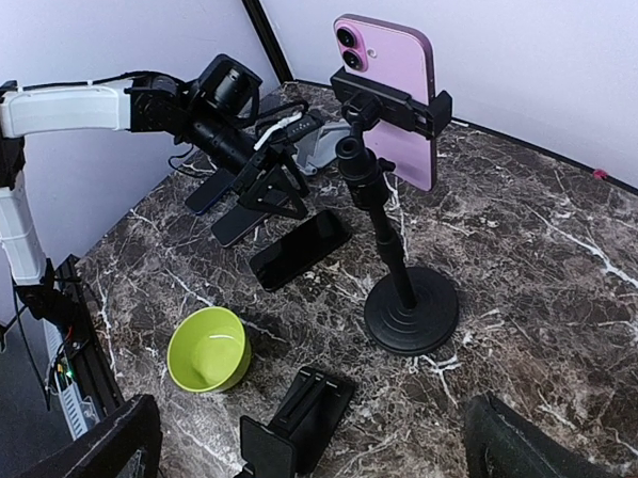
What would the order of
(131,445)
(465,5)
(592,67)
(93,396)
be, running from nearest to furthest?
(131,445) < (592,67) < (465,5) < (93,396)

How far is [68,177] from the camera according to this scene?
2.204 feet

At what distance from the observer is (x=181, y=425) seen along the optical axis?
40.8cm

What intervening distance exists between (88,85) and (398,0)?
49.6cm

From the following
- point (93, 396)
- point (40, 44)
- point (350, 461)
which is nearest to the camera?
point (350, 461)

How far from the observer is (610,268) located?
13.84 inches

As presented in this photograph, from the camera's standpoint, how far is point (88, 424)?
44.0 cm

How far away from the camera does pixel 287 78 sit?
92.8 centimetres

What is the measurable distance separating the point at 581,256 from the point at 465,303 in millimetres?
168

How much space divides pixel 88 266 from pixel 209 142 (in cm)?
46.9

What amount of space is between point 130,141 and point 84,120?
0.40 meters

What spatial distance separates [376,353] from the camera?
0.40 metres

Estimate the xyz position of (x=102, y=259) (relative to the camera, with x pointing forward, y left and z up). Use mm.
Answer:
(682, 457, -45)

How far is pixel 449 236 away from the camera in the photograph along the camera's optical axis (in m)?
0.46

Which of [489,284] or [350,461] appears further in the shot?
[489,284]

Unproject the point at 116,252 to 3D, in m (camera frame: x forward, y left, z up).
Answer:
(0.681, 0.420, -0.029)

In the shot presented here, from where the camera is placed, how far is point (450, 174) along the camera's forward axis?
1.726ft

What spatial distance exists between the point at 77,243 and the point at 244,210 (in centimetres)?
47.4

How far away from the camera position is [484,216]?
0.46m

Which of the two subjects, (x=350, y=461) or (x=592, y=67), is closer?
(x=350, y=461)

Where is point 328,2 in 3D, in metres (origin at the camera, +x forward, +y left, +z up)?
(0.629, -0.020, 0.473)

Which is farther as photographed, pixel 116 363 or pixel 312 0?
pixel 312 0

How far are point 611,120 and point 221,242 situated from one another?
633 mm
